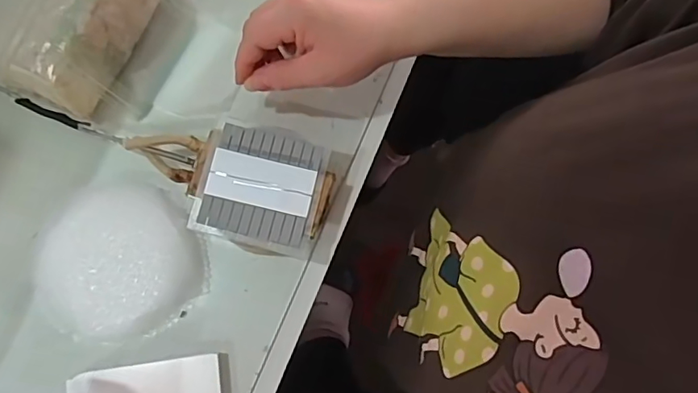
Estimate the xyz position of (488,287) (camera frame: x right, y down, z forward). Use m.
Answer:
(0.081, 0.053, 0.308)

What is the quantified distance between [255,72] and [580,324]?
27.0cm

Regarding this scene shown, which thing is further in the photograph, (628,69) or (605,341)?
(628,69)

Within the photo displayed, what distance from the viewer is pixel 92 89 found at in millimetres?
405

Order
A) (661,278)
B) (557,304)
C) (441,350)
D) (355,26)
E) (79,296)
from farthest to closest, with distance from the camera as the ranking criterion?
1. (79,296)
2. (355,26)
3. (441,350)
4. (557,304)
5. (661,278)

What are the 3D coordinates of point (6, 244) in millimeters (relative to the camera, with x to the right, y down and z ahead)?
(-269, 38, 418)

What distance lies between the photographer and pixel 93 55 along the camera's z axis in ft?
1.316

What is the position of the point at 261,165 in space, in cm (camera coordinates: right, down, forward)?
(-6.5, -2.3, 39.5)

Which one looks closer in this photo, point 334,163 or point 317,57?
point 317,57

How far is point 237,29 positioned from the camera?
18.27 inches

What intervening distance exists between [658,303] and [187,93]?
1.228 feet

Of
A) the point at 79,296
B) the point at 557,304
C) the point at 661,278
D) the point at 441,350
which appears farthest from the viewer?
the point at 79,296

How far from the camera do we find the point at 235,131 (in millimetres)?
400

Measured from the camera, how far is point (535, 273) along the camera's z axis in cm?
28.7

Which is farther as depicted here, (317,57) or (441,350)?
(317,57)

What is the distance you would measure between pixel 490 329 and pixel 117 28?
1.141 ft

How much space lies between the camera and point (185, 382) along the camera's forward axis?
0.391 meters

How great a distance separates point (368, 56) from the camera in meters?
0.367

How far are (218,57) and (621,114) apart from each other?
1.054ft

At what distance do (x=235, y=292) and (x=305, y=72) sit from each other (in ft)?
0.582

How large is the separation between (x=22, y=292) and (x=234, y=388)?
0.593 feet

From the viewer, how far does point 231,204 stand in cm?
38.9

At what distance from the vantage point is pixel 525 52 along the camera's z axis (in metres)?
0.414
